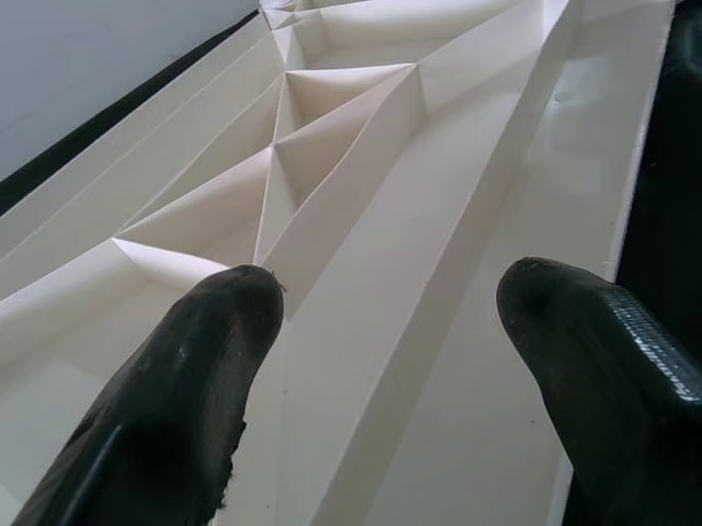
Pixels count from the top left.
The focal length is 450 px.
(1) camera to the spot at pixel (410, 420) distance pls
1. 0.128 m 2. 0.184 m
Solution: 1. 0.128 m
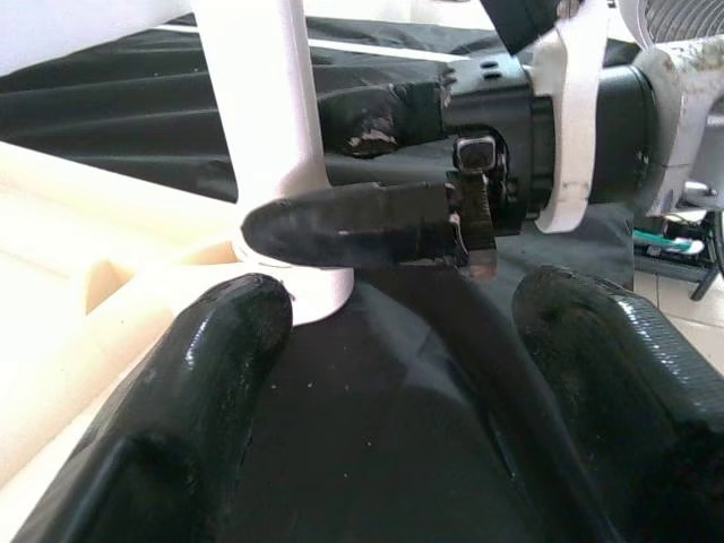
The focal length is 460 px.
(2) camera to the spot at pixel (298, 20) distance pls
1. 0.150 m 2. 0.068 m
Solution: 1. 0.150 m
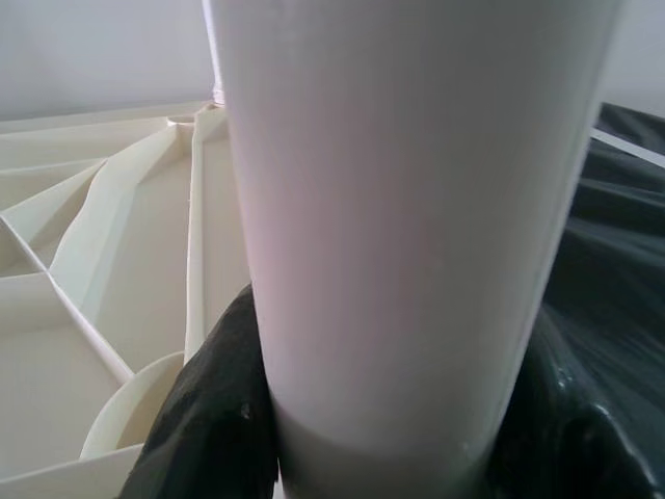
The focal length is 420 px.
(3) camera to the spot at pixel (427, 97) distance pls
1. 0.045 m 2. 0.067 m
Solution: 1. 0.045 m
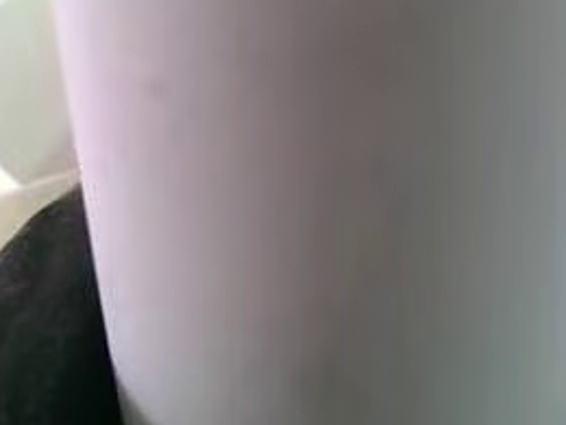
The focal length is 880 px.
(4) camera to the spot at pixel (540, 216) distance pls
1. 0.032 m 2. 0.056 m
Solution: 2. 0.056 m
